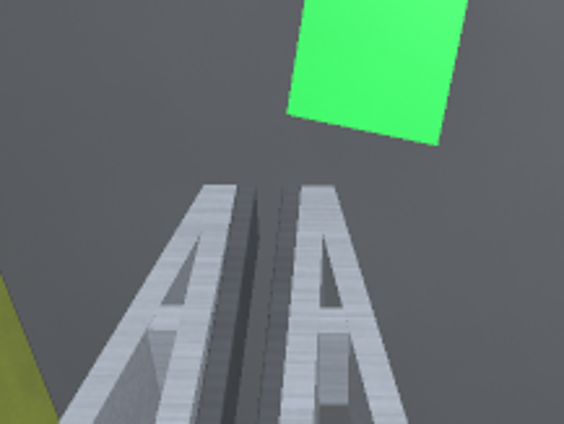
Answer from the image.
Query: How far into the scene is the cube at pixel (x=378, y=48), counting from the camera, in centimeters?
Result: The depth is 17.5 cm.
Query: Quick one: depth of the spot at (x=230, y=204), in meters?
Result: I'd estimate 0.102 m.
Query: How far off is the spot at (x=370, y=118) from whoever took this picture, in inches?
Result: It's 7.1 in away.
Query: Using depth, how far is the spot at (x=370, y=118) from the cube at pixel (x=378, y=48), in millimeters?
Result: About 16 mm.
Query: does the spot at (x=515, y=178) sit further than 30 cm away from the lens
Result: no
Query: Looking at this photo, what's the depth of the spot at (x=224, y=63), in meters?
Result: I'd estimate 0.221 m.
